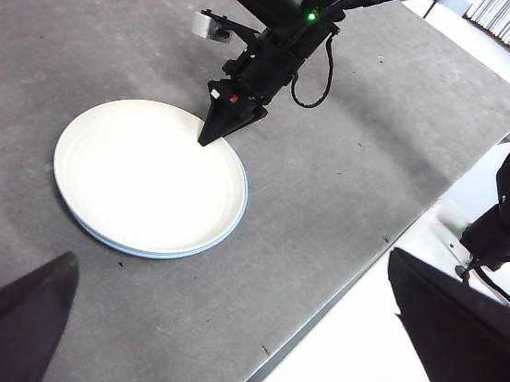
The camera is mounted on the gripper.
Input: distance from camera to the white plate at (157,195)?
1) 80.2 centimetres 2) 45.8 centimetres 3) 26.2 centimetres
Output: 2) 45.8 centimetres
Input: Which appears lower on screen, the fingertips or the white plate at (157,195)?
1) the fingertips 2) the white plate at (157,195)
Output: 1) the fingertips
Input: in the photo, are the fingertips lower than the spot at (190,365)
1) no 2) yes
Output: 1) no
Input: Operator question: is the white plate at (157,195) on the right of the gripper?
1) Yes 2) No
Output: 2) No
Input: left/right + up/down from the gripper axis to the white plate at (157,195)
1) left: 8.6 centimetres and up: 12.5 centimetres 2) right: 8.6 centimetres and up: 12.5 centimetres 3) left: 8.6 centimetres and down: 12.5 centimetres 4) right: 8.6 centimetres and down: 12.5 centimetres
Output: 3) left: 8.6 centimetres and down: 12.5 centimetres
